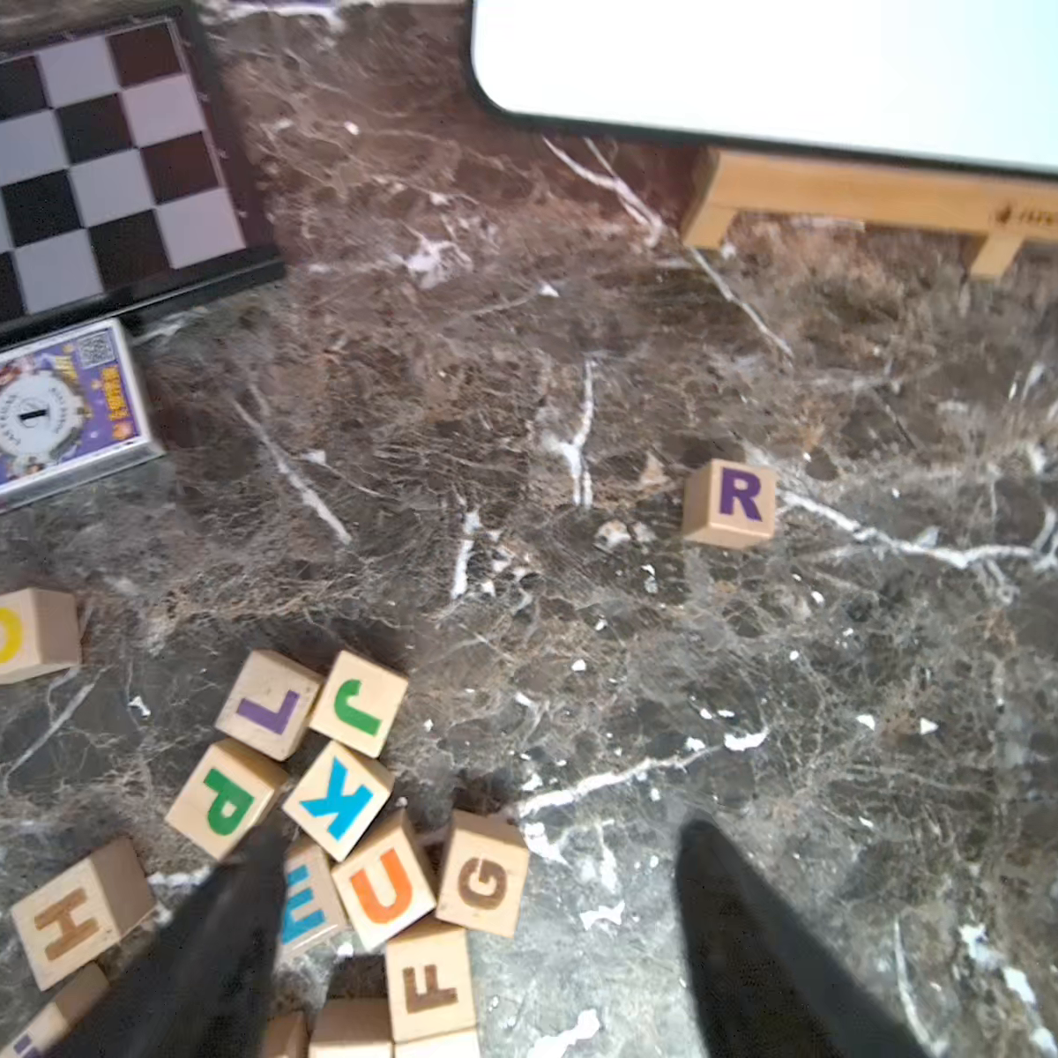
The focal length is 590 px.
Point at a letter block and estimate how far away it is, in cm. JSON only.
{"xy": [94, 901], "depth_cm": 21.1}
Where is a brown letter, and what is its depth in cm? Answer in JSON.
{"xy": [482, 897], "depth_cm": 21.8}
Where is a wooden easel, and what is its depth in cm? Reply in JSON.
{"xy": [1006, 211], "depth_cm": 26.7}
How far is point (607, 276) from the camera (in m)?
0.310
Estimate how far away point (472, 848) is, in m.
0.221
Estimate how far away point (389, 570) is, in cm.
27.1
